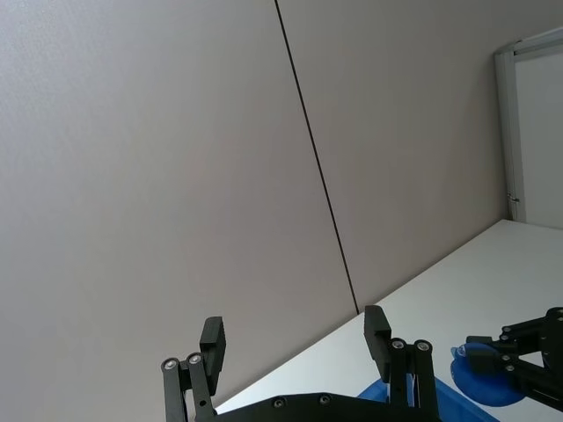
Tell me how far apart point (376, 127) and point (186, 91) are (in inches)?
12.48

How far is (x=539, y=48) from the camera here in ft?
2.01

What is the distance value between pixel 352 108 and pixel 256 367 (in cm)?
43.1

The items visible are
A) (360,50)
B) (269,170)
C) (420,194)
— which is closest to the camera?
(269,170)

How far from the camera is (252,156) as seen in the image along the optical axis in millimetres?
484

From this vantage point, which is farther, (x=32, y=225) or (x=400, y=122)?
(x=400, y=122)

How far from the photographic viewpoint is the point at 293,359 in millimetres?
538

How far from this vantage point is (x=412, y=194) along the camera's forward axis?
0.64 m

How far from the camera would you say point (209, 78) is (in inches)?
17.49

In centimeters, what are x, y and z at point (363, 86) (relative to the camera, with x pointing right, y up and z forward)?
(13.1, 19.3, 55.9)

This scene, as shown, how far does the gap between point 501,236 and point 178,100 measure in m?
0.69

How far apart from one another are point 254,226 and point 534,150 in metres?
0.58

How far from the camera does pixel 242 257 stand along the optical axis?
494mm

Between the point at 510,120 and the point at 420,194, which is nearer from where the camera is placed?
the point at 420,194

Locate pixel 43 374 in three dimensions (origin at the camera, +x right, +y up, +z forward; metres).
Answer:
(-0.273, -0.193, 0.391)

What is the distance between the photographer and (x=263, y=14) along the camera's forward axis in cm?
46.8

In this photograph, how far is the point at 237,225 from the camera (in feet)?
1.59

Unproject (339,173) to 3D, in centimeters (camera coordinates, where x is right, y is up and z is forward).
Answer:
(9.0, 5.2, 55.7)

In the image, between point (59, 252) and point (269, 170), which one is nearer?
point (59, 252)

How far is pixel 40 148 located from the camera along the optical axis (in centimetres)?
36.8

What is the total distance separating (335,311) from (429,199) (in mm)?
284

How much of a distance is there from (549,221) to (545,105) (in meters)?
0.23

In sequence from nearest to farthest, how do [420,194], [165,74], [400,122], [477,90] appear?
[165,74]
[400,122]
[420,194]
[477,90]
